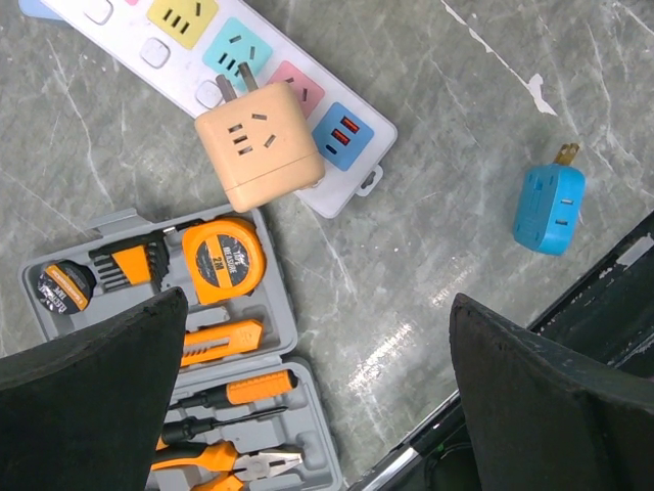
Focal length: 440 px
Scanning the photo bottom row first and moving up, which gets encountered later, the socket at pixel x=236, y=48 or the beige plug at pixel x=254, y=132? The socket.
On which side of the socket, left or right as the camera sees it, should a brace go so it doesn't tip when the gripper pulls it sideways? Right.
